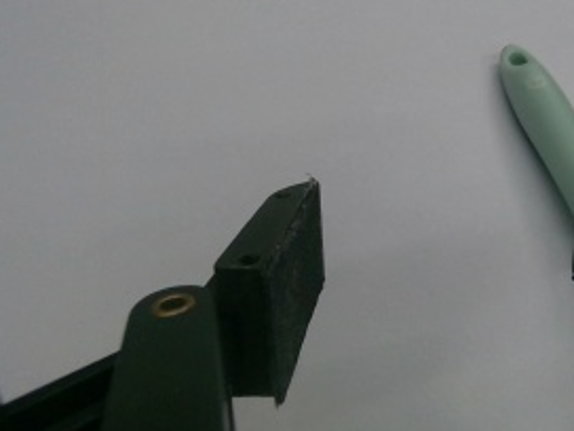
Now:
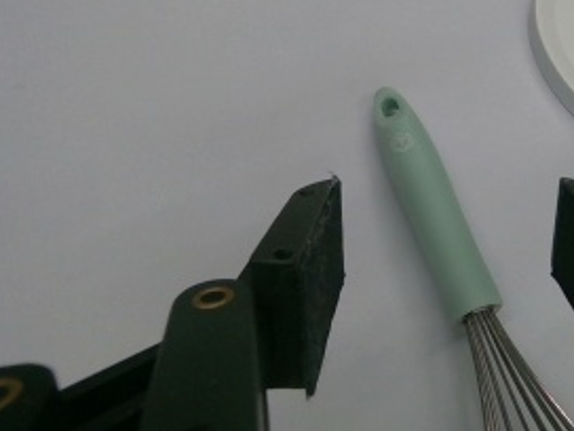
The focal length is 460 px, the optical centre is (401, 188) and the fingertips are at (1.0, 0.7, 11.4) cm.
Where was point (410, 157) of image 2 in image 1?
[544, 93]
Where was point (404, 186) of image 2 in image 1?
[536, 119]
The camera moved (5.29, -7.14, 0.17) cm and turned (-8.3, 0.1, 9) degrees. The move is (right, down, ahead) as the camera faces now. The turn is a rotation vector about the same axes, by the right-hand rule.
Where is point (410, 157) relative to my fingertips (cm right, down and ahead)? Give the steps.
Match in image 1: (544, 93)
Lens distortion: small
With the camera's turn undone = (544, 93) rotated by (8.3, -0.1, -9) degrees = (527, -1)
Disparity in y = -1 - 157 = -158 px
Pixels from centre = -1 - 188 = -189 px
Depth = (focal length * move down - pixels from centre * move ahead) / disparity = (460 * (-7.14) - (-189) * 0.17) / (-158) = (-3284.4 - (-32.13)) / (-158) = -3252.27 / (-158) = 20.6 cm
Right of the camera = (x - centre x) * depth / focal length = (410 - 401) * 20.6 / 460 = 0.4 cm
Down from the camera = (y - centre y) * depth / focal length = (157 - 188) * 20.6 / 460 = -1.4 cm
From the fingertips = (right, down, depth) - fingertips = (0.4, -1.4, 20.6) - (1.0, 0.7, 11.4) = (-0.6, -2.1, 9.2) cm
Between the fingers? no
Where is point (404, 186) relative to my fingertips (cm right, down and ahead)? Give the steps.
Match in image 1: (536, 119)
Lens distortion: small
With the camera's turn undone = (536, 119) rotated by (8.3, -0.1, -9) degrees = (522, 28)
Disparity in y = 28 - 186 = -158 px
Pixels from centre = 28 - 188 = -160 px
Depth = (focal length * move down - pixels from centre * move ahead) / disparity = (460 * (-7.14) - (-160) * 0.17) / (-158) = (-3284.4 - (-27.2)) / (-158) = -3257.2 / (-158) = 20.6 cm
Right of the camera = (x - centre x) * depth / focal length = (404 - 401) * 20.6 / 460 = 0.1 cm
Down from the camera = (y - centre y) * depth / focal length = (186 - 188) * 20.6 / 460 = -0.1 cm
From the fingertips = (right, down, depth) - fingertips = (0.1, -0.1, 20.6) - (1.0, 0.7, 11.4) = (-0.9, -0.8, 9.2) cm
Between the fingers? no
